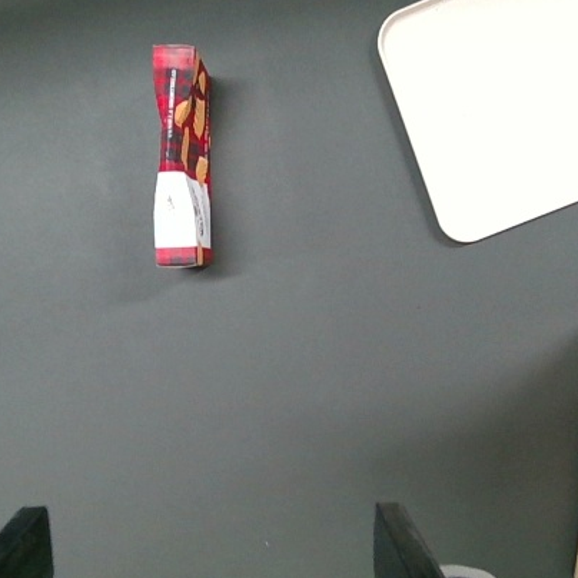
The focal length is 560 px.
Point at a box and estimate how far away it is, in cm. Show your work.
Pixel: (180, 159)
Edge pixels: (182, 45), (182, 266)
Size in pixels = 266 - 45 = 221 px
Actual size ≈ 20.7 cm
Depth = focal length · actual size / size in pixels = 560 · 20.7 / 221 = 52.5 cm
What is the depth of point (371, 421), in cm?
66.4
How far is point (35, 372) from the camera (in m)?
0.667
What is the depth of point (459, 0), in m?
0.603
